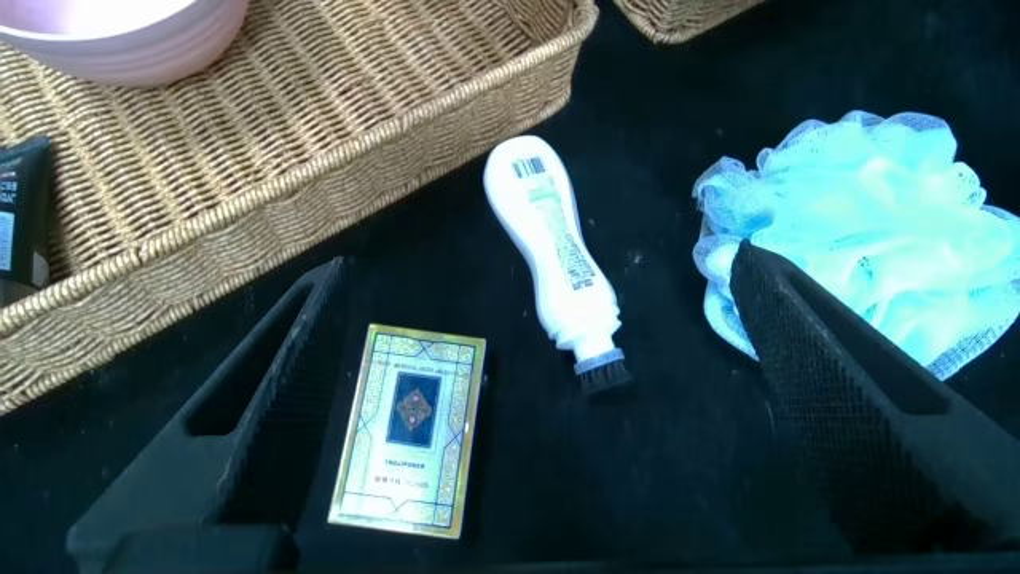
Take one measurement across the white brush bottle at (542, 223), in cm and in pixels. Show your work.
Physical span: about 13.5 cm
Opposite edges: (508, 141), (602, 365)
Span in pixels = sqrt((602 - 508)^2 + (365 - 141)^2) = 243 px
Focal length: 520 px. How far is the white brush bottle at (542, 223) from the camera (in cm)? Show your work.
Depth = focal length * physical span / span in pixels = 520 * 13.5 / 243 = 28.9 cm
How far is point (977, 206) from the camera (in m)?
0.22
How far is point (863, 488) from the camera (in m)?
0.08
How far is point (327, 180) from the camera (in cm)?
25.7
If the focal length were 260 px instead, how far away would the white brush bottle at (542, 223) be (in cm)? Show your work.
Depth = focal length * physical span / span in pixels = 260 * 13.5 / 243 = 14.4 cm
